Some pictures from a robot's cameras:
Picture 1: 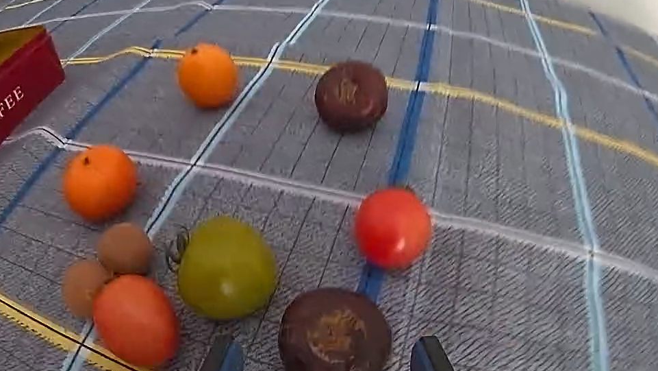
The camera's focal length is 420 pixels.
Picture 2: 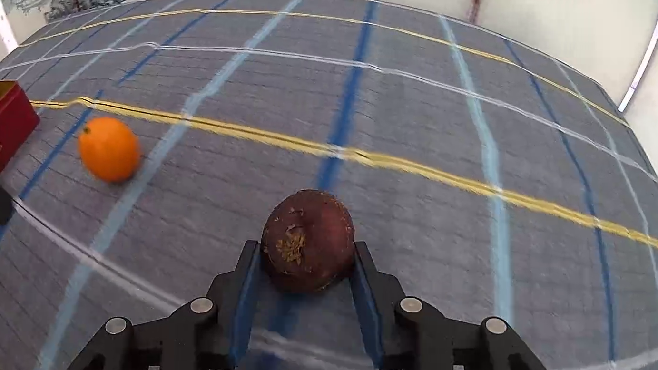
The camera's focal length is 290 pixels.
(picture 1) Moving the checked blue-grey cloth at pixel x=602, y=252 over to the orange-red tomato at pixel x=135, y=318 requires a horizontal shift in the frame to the left.
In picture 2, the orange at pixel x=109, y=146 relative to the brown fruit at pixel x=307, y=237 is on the left.
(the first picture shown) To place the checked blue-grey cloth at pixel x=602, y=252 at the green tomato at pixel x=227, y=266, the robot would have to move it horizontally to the left in the image.
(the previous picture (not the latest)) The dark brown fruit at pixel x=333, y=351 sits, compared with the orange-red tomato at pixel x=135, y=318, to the right in the photo.
